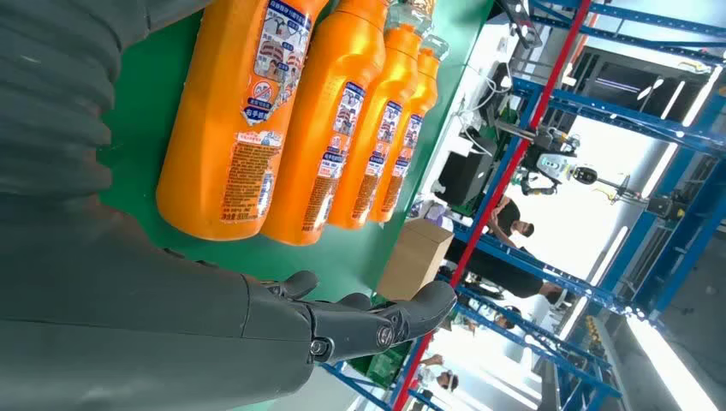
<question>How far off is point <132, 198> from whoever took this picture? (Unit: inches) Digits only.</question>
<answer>10.5</answer>
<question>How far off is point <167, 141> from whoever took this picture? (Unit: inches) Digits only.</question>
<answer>10.5</answer>
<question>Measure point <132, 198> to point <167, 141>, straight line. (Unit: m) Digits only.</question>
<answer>0.048</answer>
